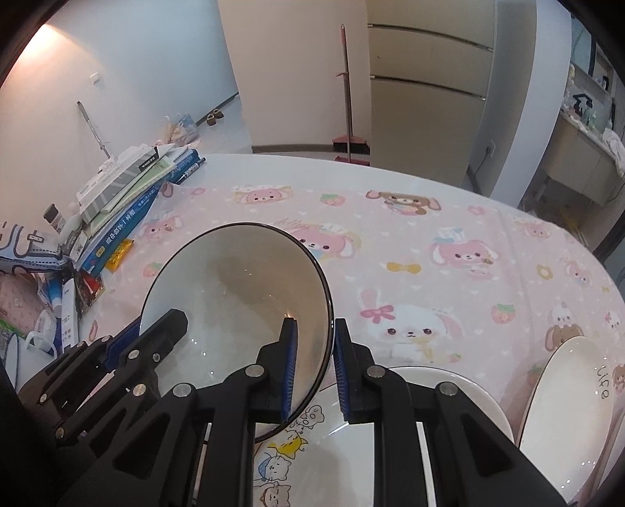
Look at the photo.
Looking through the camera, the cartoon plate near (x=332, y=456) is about 13 cm away.
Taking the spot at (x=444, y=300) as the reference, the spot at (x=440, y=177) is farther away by 87 cm.
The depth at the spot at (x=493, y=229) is 25 cm.
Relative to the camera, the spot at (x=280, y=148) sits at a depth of 167 cm.
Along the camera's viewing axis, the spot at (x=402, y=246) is 25 cm out.
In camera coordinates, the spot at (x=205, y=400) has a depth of 6 cm.
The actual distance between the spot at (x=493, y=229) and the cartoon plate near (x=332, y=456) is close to 31 cm.
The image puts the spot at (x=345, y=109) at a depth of 119 cm.
